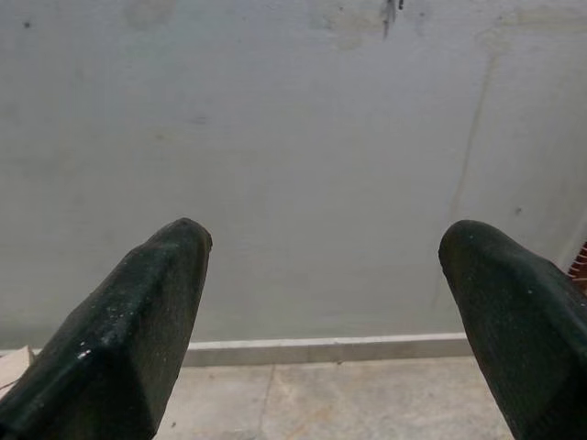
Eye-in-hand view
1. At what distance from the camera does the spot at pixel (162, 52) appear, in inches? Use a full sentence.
Measured from the camera, the spot at pixel (162, 52) is 22.9 inches away.
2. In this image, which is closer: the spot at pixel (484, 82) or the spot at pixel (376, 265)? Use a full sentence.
When the spot at pixel (484, 82) and the spot at pixel (376, 265) are compared by distance to the camera, the closer is the spot at pixel (484, 82).
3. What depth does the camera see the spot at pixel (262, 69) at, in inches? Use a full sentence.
The photo places the spot at pixel (262, 69) at a depth of 23.7 inches.
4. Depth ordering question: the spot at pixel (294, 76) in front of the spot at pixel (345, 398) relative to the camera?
yes
